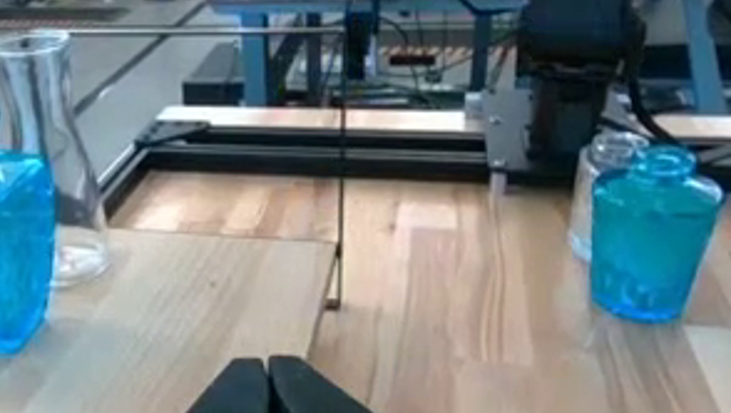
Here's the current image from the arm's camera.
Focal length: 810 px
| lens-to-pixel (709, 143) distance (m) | 0.77 |
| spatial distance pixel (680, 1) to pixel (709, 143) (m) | 1.49 |
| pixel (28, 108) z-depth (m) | 0.44 |
